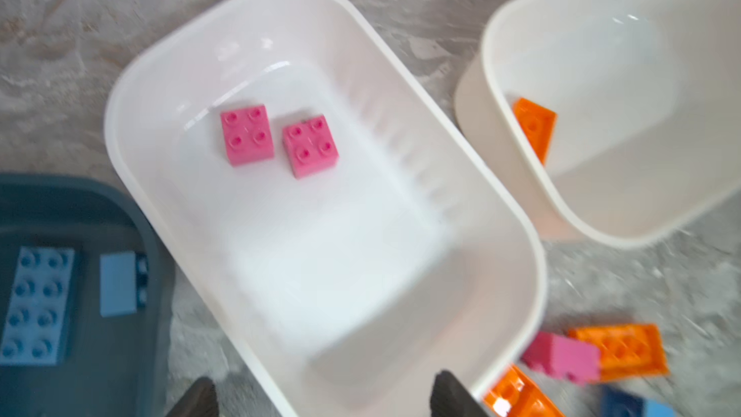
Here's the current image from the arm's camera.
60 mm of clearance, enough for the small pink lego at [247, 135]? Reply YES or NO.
YES.
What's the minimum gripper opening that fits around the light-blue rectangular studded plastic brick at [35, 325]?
Approx. 34 mm.
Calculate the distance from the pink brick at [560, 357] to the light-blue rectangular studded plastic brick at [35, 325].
Approx. 323 mm.
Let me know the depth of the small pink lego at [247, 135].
Approx. 231 mm.
